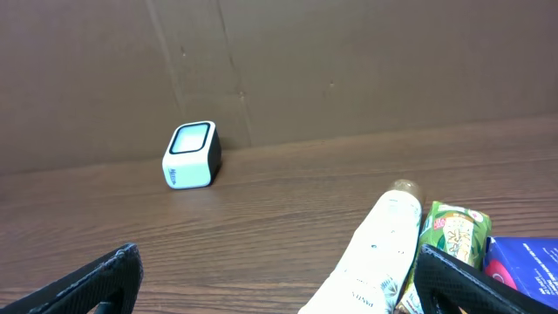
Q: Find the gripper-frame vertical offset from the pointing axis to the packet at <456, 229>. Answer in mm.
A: It's 101 mm down in the gripper's frame.
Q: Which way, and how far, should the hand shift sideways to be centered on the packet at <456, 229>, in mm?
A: Looks like 168 mm right.
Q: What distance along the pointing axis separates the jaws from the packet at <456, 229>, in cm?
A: That'd be 14.0 cm.
